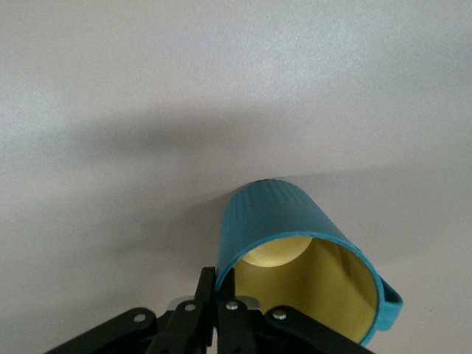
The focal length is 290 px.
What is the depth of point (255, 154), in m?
0.20
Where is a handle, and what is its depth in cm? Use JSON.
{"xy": [394, 302], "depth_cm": 13.9}
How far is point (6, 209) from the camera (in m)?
0.22
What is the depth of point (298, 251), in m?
0.22
